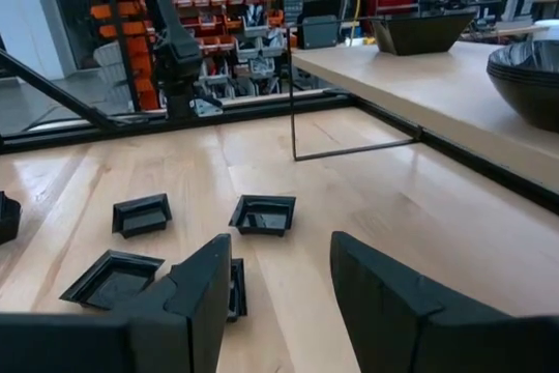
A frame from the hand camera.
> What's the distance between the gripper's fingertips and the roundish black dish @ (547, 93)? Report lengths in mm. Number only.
136
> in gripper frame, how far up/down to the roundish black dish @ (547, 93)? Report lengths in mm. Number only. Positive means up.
43
